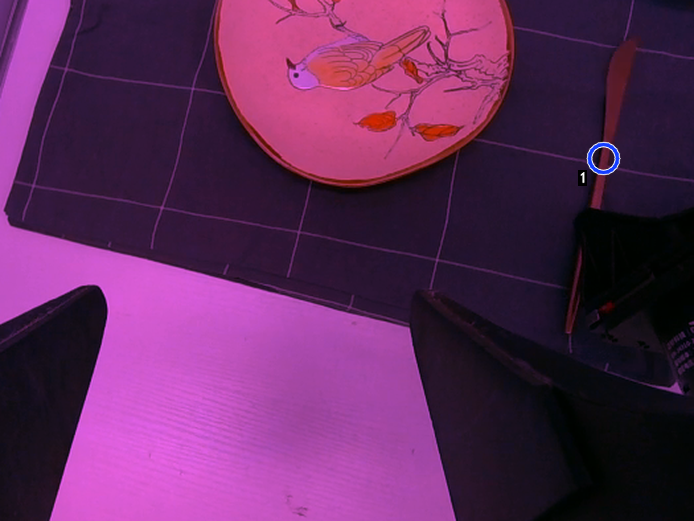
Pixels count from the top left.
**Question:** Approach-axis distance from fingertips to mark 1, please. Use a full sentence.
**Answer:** Depth-wise, along the approach, mark 1 lies in front of the fingers by 18.5 centimeters.

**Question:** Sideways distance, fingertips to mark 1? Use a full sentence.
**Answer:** With respect to the gripper tips, the lateral displacement of mark 1 is 22.9 centimeters right.

